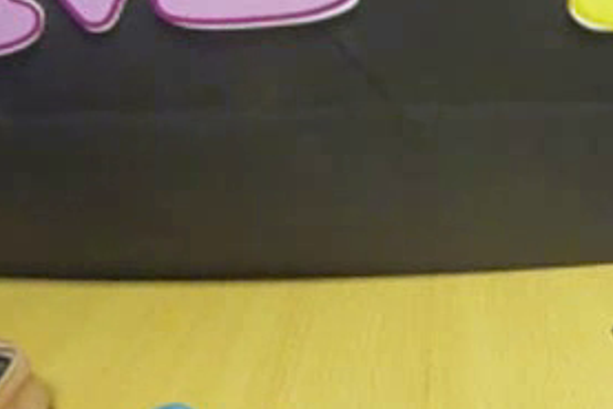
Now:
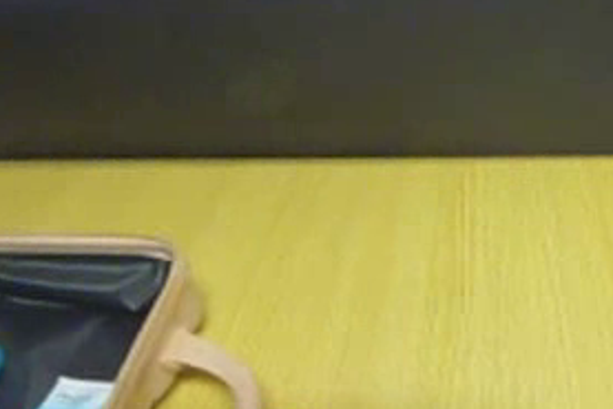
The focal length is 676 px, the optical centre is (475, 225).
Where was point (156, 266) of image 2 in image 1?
[5, 363]
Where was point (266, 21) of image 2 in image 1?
[104, 156]
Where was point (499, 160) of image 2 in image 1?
[325, 284]
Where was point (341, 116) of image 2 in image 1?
[179, 244]
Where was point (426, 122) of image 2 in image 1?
[253, 250]
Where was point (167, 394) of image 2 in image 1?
out of view
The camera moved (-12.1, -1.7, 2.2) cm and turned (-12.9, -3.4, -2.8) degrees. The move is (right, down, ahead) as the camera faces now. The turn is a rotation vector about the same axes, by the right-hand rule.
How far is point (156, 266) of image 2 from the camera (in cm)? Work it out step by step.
Match in image 1: (5, 363)
Lens distortion: too large to triangulate
Estimated depth ~ 40.3 cm
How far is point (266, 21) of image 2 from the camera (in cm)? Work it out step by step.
Match in image 1: (104, 156)
Lens distortion: too large to triangulate
Estimated depth ~ 47.1 cm
